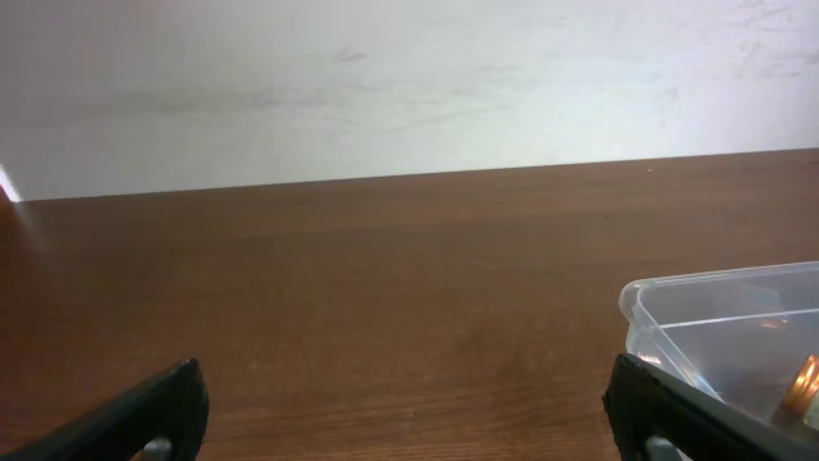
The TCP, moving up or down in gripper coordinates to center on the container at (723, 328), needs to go 9.6cm down.
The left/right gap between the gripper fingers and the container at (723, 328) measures 19.7cm to the right.
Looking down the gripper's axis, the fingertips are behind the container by 13.6cm.
